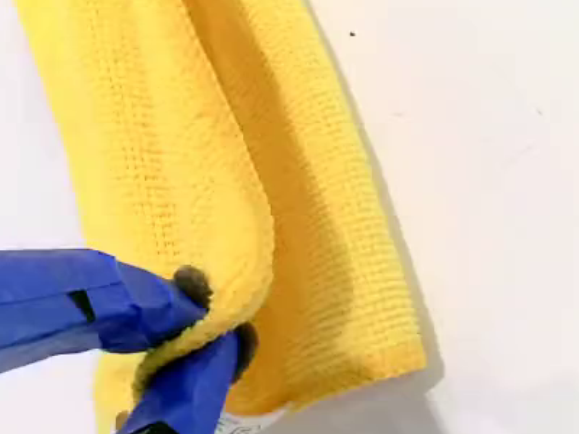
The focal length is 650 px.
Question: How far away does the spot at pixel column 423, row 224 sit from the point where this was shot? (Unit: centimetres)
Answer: 15.2 cm.

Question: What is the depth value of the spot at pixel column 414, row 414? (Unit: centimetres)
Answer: 15.5 cm.

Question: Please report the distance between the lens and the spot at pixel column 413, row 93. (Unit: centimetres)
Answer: 15.6 cm.

